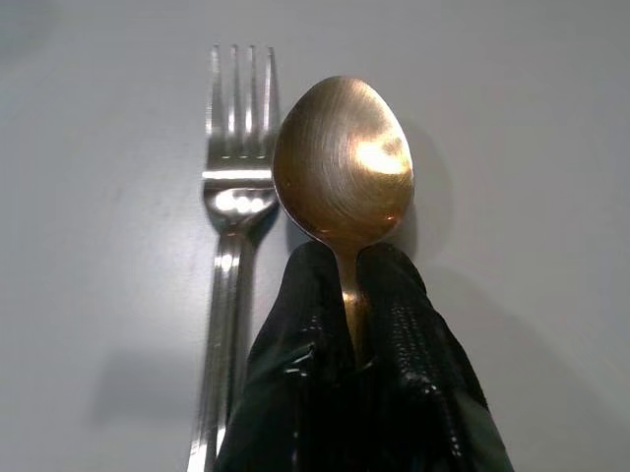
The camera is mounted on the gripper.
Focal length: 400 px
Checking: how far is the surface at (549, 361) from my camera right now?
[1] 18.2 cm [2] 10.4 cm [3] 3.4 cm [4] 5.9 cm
[2]
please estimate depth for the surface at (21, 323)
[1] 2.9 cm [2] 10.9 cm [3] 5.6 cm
[2]
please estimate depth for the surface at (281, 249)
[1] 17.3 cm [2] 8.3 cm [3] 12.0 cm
[3]
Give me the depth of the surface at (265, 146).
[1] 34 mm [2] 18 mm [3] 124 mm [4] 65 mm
[3]
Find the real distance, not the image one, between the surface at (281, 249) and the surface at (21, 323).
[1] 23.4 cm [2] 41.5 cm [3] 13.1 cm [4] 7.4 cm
[4]
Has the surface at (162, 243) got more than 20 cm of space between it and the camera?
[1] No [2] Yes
[1]
